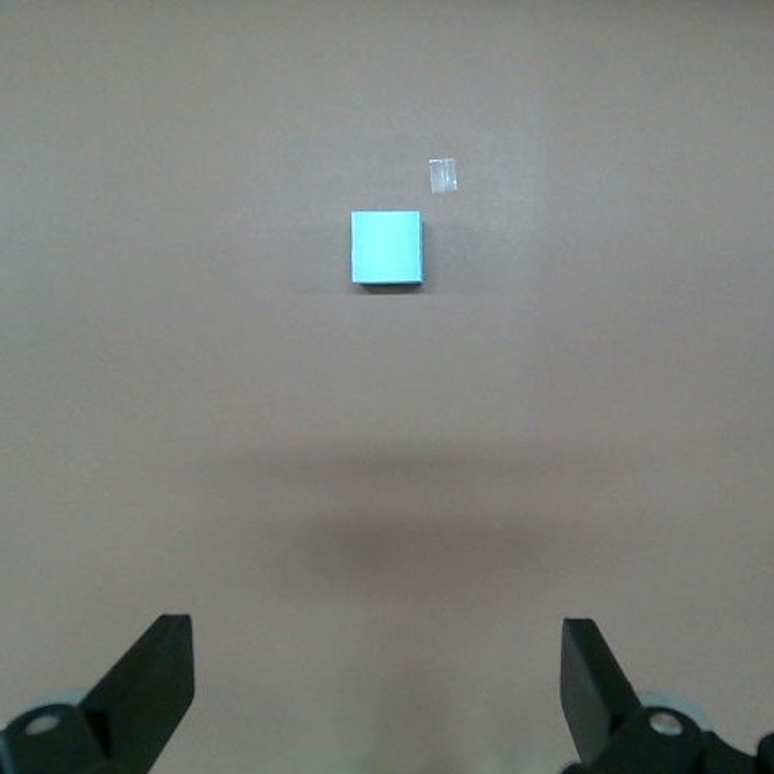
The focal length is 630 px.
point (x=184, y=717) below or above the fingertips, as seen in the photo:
below
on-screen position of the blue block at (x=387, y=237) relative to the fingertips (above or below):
above
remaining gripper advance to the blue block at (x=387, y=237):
40 cm
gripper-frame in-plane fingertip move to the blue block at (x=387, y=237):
2 cm left and 16 cm up
